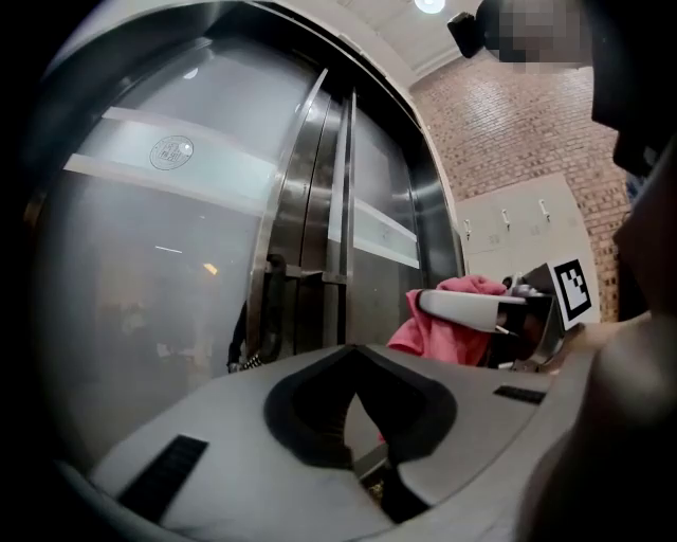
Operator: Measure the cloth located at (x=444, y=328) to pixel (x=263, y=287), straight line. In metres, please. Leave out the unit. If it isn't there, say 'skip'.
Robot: 0.319
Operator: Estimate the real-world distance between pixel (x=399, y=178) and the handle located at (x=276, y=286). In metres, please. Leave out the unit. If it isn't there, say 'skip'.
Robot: 1.156
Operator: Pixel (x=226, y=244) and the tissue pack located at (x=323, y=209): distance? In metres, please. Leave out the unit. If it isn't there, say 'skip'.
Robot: skip
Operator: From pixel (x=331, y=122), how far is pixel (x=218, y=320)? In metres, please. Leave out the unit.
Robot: 0.942
